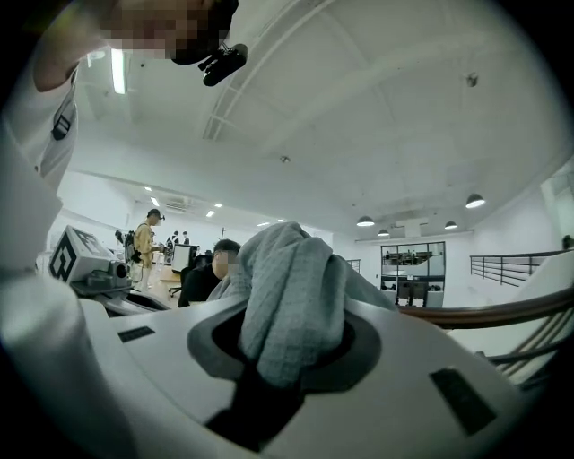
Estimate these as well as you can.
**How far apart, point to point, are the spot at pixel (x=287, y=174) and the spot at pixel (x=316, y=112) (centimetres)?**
distance from the spot at pixel (x=287, y=174) to the spot at pixel (x=316, y=112) is roughly 176 centimetres

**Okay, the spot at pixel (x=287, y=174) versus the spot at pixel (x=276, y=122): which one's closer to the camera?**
Out of the spot at pixel (x=287, y=174) and the spot at pixel (x=276, y=122), closest to the camera is the spot at pixel (x=276, y=122).

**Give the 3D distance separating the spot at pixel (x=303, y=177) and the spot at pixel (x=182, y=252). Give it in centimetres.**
In the real scene, the spot at pixel (x=303, y=177) and the spot at pixel (x=182, y=252) are separated by 341 centimetres, point to point.

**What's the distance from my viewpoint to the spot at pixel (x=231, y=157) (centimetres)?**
Along the camera's viewing axis, the spot at pixel (x=231, y=157) is 262 centimetres out.

